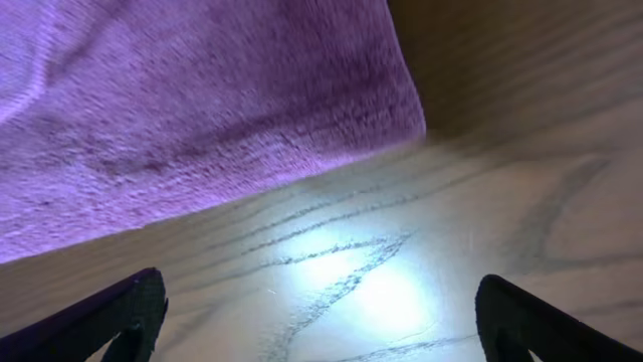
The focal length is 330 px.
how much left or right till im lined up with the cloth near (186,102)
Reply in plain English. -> Lining my fingers up with the cloth takes a sideways move of 2.3 in to the left.
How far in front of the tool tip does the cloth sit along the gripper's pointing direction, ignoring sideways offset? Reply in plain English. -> Depth-wise, along the approach, the cloth lies in front of the fingers by 2.9 in.
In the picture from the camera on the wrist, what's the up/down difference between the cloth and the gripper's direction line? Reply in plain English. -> The gripper's vertical error to the cloth, expressed in its own frame, is 1.7 in up.
